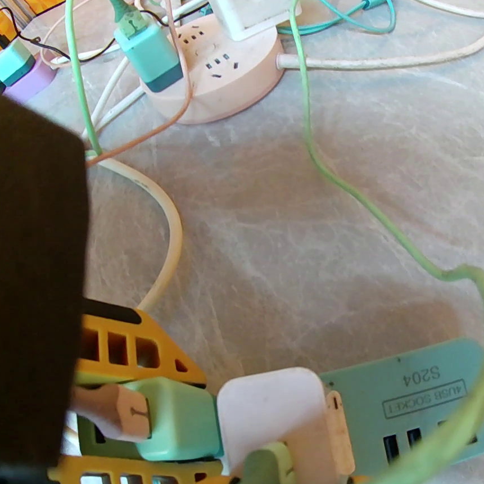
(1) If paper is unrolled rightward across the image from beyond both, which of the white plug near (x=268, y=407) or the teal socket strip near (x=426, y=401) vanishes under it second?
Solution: The teal socket strip
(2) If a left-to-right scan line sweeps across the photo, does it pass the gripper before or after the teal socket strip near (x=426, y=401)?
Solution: Before
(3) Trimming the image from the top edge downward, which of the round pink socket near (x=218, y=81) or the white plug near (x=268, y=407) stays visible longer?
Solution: The white plug
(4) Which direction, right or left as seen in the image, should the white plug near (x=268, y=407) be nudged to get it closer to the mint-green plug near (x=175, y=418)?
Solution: Left
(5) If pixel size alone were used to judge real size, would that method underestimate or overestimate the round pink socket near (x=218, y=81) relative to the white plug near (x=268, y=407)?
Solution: Underestimate
